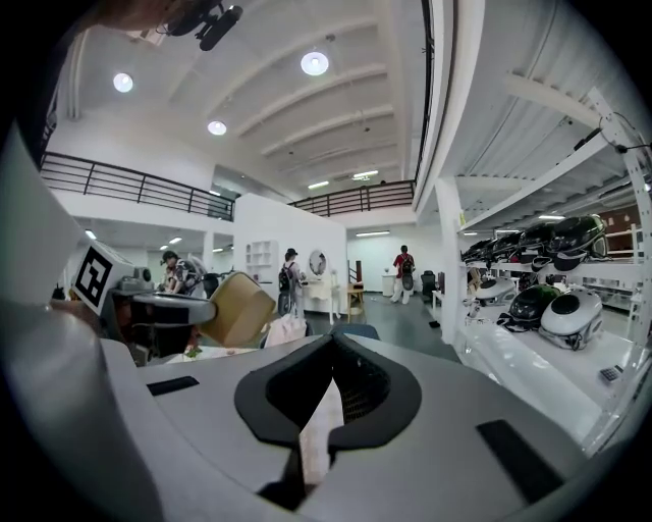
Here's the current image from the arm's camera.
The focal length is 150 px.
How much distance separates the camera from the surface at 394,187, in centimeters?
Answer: 429.8
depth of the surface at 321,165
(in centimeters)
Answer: 673.0
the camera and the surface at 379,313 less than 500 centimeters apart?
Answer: Yes.
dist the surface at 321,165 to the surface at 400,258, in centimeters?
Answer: 575.6
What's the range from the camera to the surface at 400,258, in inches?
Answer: 158.7
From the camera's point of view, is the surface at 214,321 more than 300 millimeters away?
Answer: No.
